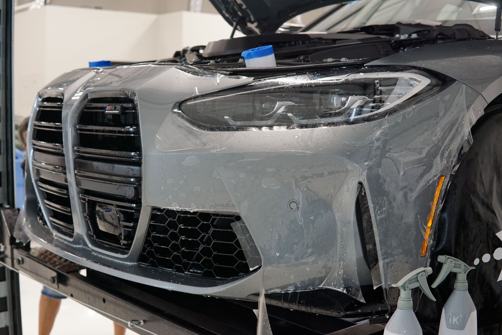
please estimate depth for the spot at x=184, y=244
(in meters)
Roughly 1.897 m
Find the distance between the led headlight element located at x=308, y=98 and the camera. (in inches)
Roughly 67.8 in
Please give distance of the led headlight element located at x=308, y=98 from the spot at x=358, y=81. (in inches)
Roughly 4.7 in
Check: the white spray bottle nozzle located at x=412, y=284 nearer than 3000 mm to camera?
Yes
